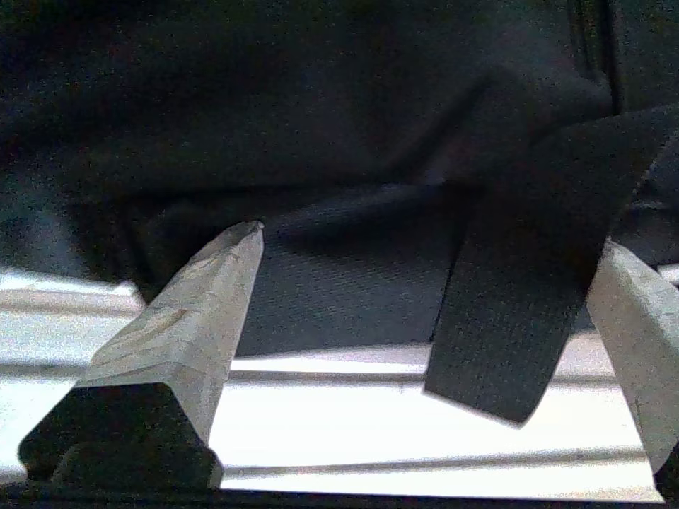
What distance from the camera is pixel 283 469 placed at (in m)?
0.199

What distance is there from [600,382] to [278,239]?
0.623 feet

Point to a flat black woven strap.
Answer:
(529, 282)

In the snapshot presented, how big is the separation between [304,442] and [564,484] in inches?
5.22

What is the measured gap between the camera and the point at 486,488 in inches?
8.38

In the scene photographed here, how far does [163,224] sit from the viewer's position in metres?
0.131

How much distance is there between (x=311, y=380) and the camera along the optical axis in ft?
0.664

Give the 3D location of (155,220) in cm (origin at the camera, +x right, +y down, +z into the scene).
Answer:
(-5.0, -0.9, 13.1)

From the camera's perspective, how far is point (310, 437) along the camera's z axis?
0.201 m

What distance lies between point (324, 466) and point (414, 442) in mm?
42

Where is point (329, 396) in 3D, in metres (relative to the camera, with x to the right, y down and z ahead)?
(-0.004, 0.063, 0.203)

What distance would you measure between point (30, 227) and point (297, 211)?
7.3 cm

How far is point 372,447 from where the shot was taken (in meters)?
0.205

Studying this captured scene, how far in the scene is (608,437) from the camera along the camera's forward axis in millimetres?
222

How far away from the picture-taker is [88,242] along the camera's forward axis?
13.3cm
